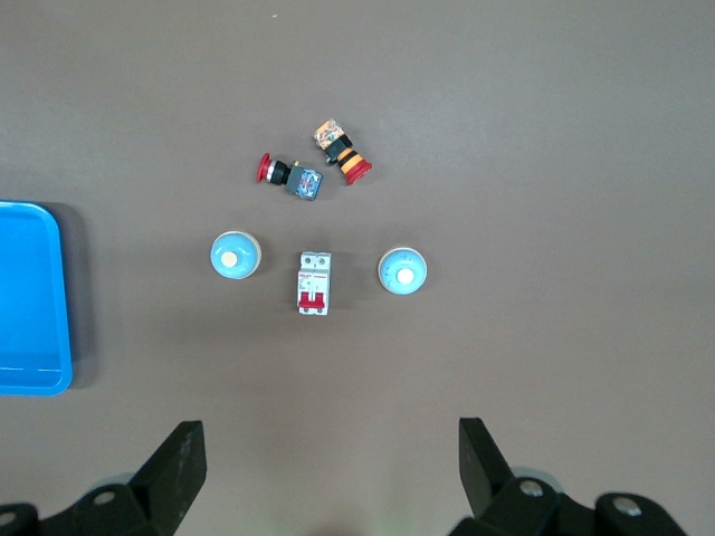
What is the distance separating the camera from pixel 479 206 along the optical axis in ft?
1.86

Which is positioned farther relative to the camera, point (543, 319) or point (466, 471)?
point (543, 319)

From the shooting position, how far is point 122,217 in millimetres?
567

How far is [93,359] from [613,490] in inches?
31.45

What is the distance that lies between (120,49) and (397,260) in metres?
0.43

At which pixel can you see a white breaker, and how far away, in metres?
(314, 283), 0.524 metres

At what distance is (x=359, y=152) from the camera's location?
1.813ft

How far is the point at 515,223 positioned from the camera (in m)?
0.57

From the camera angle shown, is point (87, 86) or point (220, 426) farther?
point (220, 426)

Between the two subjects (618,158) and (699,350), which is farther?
(699,350)

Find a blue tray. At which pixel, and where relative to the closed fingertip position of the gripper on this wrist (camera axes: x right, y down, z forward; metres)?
(28,299), offset (-0.444, -0.018, 0.423)

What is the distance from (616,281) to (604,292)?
20 mm

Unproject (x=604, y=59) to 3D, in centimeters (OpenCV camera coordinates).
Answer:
(30.4, -26.1, 53.1)

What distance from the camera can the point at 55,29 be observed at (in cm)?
52.1

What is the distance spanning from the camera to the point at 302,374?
615 mm

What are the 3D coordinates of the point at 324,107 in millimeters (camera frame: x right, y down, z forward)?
(-45, -203, 541)

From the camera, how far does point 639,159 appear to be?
556 millimetres

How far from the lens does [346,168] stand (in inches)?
20.87

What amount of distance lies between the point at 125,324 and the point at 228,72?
36.6 cm
